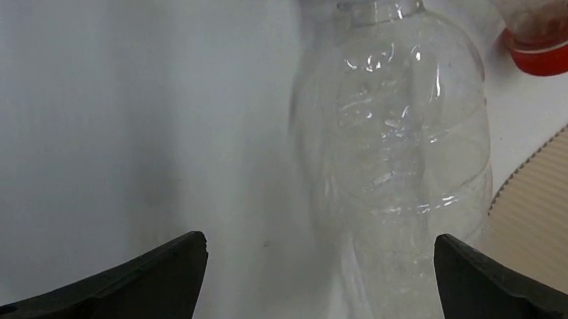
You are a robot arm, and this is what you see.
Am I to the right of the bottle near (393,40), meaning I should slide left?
No
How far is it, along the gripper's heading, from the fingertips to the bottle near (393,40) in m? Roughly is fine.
0.05
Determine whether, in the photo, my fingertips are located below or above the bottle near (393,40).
Below
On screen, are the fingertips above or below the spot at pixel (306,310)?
Above
